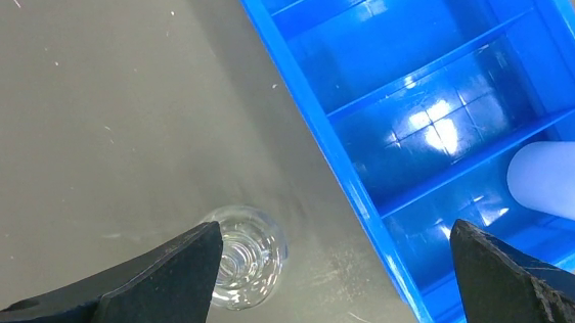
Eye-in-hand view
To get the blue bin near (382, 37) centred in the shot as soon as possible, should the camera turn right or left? Right.
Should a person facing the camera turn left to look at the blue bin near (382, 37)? Yes.
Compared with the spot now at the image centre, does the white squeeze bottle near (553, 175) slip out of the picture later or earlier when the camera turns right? Later.
